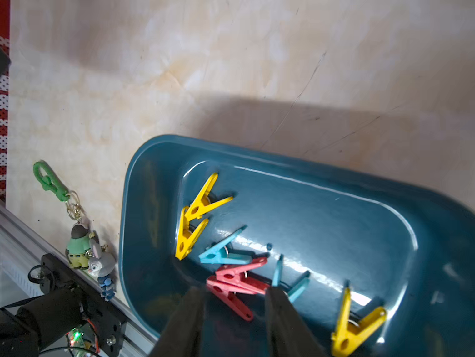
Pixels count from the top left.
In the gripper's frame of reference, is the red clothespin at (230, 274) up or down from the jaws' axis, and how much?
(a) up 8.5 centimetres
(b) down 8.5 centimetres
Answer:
(b)
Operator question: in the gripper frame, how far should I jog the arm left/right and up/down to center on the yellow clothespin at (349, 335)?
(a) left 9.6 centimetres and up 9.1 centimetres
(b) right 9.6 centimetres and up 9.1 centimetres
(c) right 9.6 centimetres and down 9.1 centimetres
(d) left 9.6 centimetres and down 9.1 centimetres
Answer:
(c)
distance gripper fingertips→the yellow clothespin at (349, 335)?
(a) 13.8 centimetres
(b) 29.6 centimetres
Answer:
(a)
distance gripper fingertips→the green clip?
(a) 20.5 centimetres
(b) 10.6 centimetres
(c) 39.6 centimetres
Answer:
(c)
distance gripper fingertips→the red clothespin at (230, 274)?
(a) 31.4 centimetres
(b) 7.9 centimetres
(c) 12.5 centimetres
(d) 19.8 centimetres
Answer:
(c)
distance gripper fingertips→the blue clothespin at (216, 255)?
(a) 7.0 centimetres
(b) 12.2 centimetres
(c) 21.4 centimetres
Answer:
(b)
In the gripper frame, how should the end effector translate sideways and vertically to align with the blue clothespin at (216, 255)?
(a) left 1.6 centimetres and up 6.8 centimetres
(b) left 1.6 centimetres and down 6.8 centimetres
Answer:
(b)
